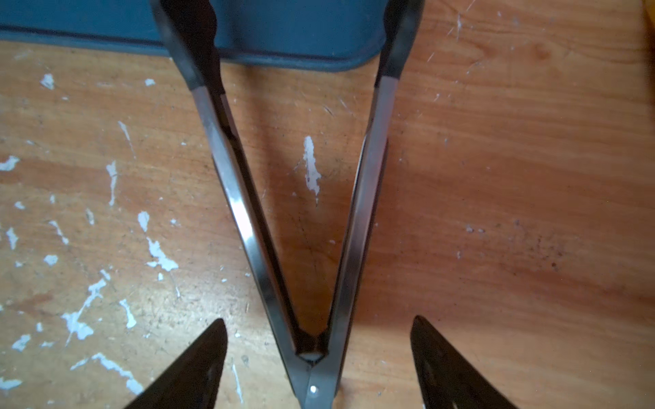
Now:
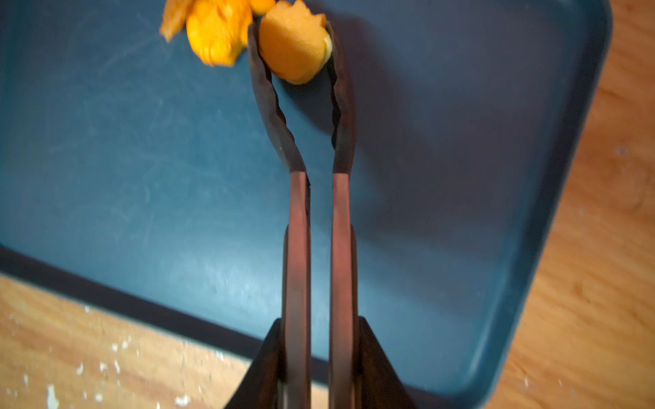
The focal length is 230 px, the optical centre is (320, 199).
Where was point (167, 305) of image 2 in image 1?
out of view
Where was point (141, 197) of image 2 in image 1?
out of view
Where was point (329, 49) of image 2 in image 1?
out of view
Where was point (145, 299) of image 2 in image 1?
out of view
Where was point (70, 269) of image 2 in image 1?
out of view
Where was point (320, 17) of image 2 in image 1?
out of view
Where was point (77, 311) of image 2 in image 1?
out of view
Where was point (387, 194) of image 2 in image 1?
out of view
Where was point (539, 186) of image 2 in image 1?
out of view
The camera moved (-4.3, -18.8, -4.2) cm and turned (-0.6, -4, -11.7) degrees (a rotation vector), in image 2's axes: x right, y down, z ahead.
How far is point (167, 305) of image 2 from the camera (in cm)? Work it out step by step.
Same point in image 1: out of view, so can't triangulate
Depth by eye ≈ 16.3 cm
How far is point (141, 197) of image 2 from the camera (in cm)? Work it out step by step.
Same point in image 1: out of view, so can't triangulate
Depth by eye ≈ 15.8 cm
